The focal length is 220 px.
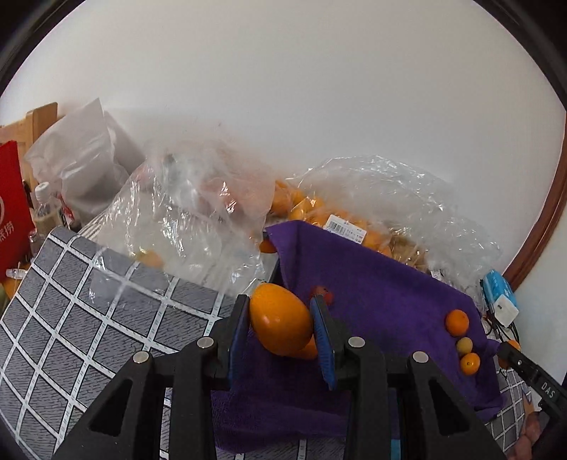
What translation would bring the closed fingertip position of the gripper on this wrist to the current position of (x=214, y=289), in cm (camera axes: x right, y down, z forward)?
(-5.7, 0.5, 5.4)

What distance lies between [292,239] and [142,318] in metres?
0.163

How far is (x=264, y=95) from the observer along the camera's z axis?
294mm

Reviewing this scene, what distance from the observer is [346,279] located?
0.246 m

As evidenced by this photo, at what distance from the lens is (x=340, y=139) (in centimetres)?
32.1

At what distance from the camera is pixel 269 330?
98 mm

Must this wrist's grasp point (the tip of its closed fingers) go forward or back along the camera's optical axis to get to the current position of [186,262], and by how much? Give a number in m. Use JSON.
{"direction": "forward", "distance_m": 0.057}

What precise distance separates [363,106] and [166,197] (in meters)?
0.317

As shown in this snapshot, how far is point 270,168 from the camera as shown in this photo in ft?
1.189

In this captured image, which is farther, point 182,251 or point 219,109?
point 219,109

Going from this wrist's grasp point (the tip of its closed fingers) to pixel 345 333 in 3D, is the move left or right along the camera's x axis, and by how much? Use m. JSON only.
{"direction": "right", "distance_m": 0.028}

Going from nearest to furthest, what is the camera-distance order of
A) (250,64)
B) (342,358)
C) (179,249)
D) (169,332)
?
(342,358)
(169,332)
(179,249)
(250,64)

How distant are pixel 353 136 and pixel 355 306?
0.267 meters

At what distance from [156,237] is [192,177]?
0.255 feet

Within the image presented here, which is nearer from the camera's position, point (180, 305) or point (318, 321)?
point (318, 321)

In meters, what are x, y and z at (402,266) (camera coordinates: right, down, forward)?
(0.160, 0.028, 0.253)

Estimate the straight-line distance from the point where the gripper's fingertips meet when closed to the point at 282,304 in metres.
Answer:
0.028

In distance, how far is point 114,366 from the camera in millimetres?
104

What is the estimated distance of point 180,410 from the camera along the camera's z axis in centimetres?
4.3

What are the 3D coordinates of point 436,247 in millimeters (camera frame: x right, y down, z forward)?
(268, 4, 303)

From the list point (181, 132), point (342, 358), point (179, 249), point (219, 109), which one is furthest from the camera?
point (181, 132)

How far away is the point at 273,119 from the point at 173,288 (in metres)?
0.296

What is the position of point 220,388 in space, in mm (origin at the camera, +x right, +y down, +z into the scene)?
(-21, 51, 64)

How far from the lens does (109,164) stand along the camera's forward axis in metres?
0.286

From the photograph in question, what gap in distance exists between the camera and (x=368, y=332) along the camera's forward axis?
194 millimetres

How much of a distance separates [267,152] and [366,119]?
0.178 meters

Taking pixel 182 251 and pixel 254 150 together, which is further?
pixel 254 150
